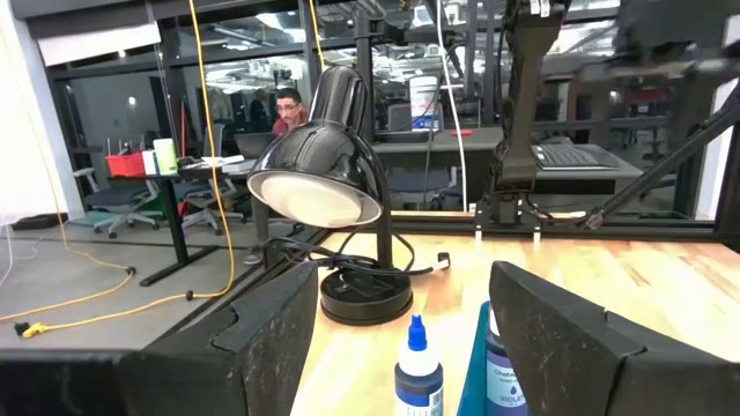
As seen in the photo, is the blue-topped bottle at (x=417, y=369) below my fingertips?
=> Yes.
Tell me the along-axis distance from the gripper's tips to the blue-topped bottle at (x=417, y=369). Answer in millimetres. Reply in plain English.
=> The gripper's remaining advance to be level with the blue-topped bottle at (x=417, y=369) is 108 millimetres.
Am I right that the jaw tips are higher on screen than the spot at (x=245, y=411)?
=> Yes.
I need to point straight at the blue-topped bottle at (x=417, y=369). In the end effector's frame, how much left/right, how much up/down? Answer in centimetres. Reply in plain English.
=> Aligning the claw with the blue-topped bottle at (x=417, y=369) in gripper coordinates takes 2.0 centimetres right and 13.4 centimetres down.
